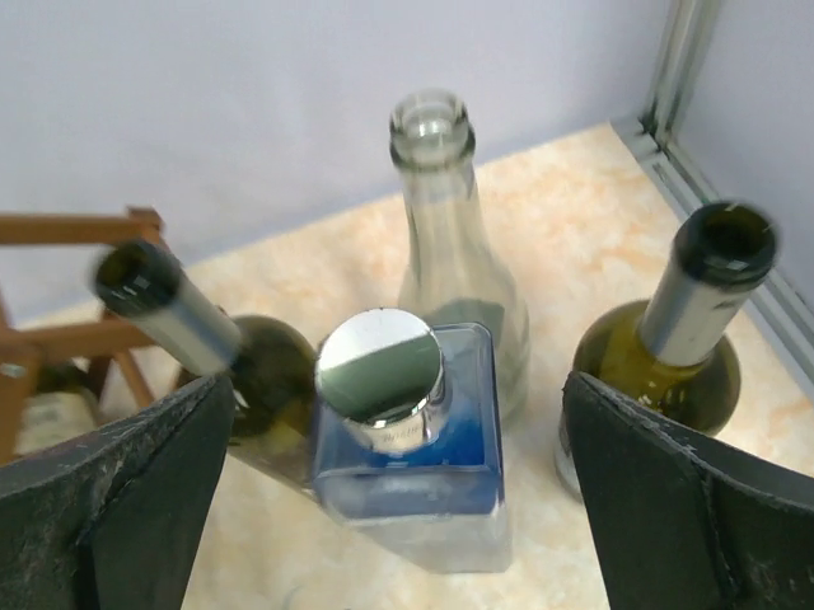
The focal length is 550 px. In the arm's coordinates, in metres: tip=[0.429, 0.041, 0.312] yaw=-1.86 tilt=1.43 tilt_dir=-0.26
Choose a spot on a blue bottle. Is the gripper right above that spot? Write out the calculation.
Blue bottle: pixel (407, 463)
Where the gripper would land: (400, 387)
Gap right in the picture ~ -0.003 m
Gap up in the picture ~ -0.011 m
Picture right, in the arm's axes = (cos(yaw), sin(yaw)) = (cos(-1.86), sin(-1.86)) = (-0.285, -0.958)
Picture up, in the arm's axes = (-sin(yaw), cos(yaw)) = (0.958, -0.285)
Move = gap right * picture right + gap up * picture up = -0.003 * (-0.285, -0.958) + (-0.011) * (0.958, -0.285) = (-0.010, 0.006) m
Target = tip + move = (0.429, 0.041) + (-0.010, 0.006) = (0.419, 0.047) m
Distance to move = sqrt((-0.010)**2 + 0.006**2) = 0.012 m
Lined up (within 0.02 m)? 0.012 < 0.02, so yes
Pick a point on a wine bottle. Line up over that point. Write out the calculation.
Wine bottle: pixel (654, 350)
Where the gripper would land: (400, 387)
Gap right in the picture ~ 0.089 m
Gap up in the picture ~ 0.041 m
Picture right, in the arm's axes = (cos(yaw), sin(yaw)) = (cos(-1.86), sin(-1.86)) = (-0.285, -0.958)
Picture up, in the arm's axes = (-sin(yaw), cos(yaw)) = (0.958, -0.285)
Move = gap right * picture right + gap up * picture up = 0.089 * (-0.285, -0.958) + 0.041 * (0.958, -0.285) = (0.014, -0.097) m
Target = tip + move = (0.429, 0.041) + (0.014, -0.097) = (0.443, -0.056) m
Distance to move = sqrt(0.014**2 + (-0.097)**2) = 0.098 m
Already lined up (within 0.02 m)? 0.098 >= 0.02, so no
